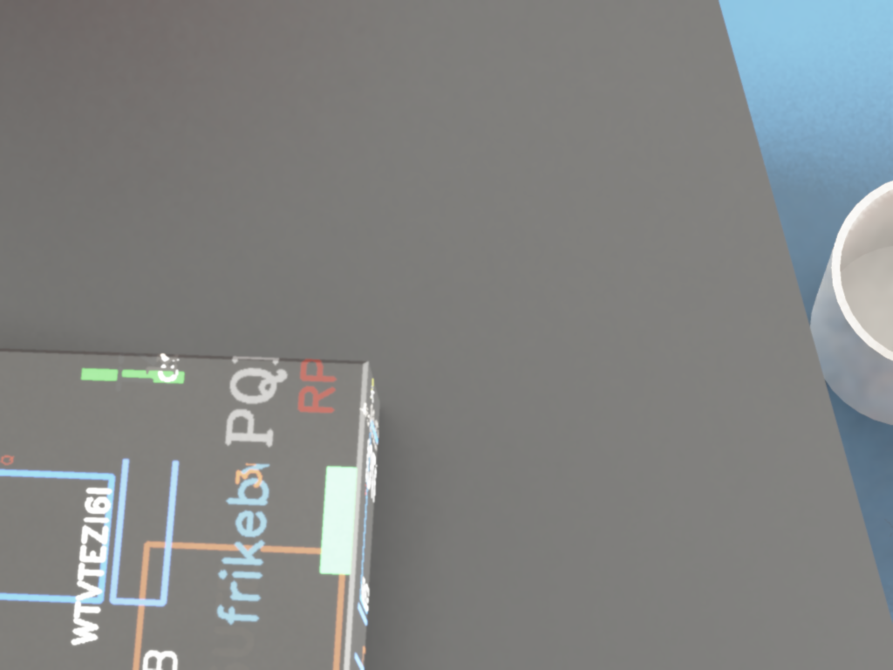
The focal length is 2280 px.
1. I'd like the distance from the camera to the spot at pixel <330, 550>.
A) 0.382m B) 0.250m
A)
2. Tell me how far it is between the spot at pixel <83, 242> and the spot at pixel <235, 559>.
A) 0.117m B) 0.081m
B)
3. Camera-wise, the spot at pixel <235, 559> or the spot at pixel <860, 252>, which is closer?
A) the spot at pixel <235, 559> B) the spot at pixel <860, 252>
A)
